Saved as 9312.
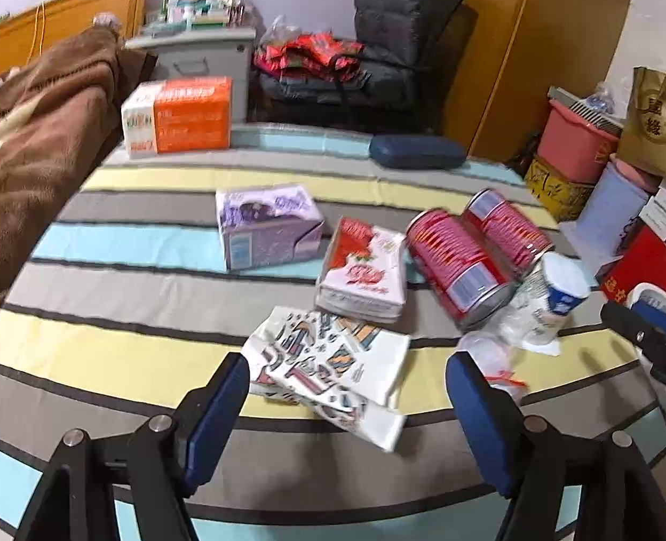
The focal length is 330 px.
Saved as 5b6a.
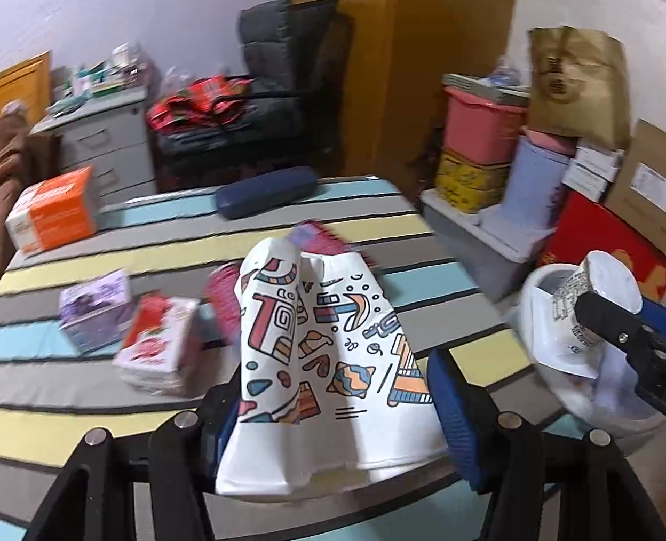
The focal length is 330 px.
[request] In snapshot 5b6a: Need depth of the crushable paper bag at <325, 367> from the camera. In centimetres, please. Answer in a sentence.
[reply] The distance between the lens and the crushable paper bag at <325, 367> is 10.1cm.
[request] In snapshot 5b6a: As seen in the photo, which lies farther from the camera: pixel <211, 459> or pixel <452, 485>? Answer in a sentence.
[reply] Comparing how far pixel <211, 459> and pixel <452, 485> are from the camera, the farther is pixel <452, 485>.
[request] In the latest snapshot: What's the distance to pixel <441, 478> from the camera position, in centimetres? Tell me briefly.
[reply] The picture puts pixel <441, 478> at a depth of 17.3cm.
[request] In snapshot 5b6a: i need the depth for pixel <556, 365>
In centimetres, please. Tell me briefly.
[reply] Pixel <556, 365> is at a depth of 16.2cm.
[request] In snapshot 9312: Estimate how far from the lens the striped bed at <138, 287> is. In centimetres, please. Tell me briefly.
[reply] The depth of the striped bed at <138, 287> is 19.8cm.
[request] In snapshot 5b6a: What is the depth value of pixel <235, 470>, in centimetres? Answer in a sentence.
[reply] Relative to the camera, pixel <235, 470> sits at a depth of 6.1cm.
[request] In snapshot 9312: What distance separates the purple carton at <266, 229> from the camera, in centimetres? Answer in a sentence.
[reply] The distance between the lens and the purple carton at <266, 229> is 20.9cm.
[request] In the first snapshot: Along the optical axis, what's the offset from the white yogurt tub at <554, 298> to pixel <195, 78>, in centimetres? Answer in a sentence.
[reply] The offset in depth of pixel <195, 78> relative to the white yogurt tub at <554, 298> is 59.1cm.
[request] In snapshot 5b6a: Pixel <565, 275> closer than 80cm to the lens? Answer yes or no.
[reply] Yes.
